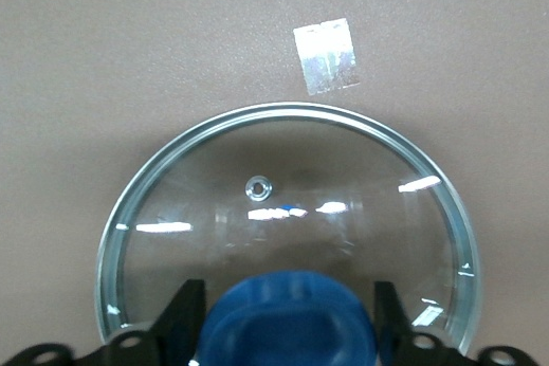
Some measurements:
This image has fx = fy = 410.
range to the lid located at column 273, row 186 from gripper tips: 4.7 centimeters
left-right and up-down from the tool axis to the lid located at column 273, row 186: left by 0.8 centimeters; up by 4.1 centimeters
